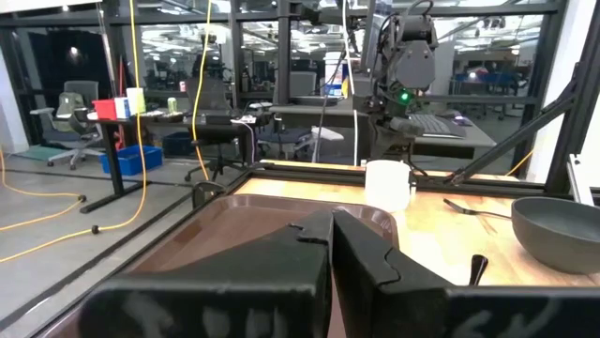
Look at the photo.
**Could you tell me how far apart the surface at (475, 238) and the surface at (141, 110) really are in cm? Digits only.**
235.9

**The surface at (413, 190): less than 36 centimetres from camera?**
No

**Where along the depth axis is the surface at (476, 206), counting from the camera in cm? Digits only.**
65.6

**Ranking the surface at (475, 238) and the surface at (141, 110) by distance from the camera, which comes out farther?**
surface at (141, 110)

